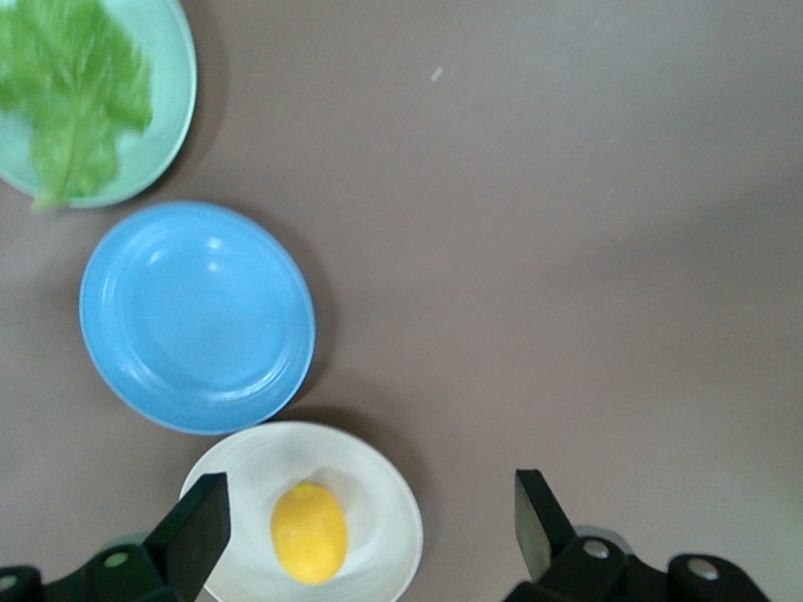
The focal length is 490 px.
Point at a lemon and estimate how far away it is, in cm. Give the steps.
Location: (308, 521)
Endpoints: (271, 533), (346, 533)
Apparent size = 346 - 271 = 75 px
True size ≈ 6.4 cm
Depth = focal length · true size / apparent size = 490 · 6.4 / 75 = 41.8 cm
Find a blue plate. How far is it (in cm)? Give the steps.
Location: (196, 304)
Endpoints: (110, 231), (284, 405)
Apparent size = √((284 - 110)² + (405 - 231)²) = 246 px
True size ≈ 19.3 cm
Depth = focal length · true size / apparent size = 490 · 19.3 / 246 = 38.4 cm
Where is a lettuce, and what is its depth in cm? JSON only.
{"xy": [73, 74], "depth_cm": 35.2}
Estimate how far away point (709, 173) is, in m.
0.374
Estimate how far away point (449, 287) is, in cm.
40.8
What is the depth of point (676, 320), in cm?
40.4
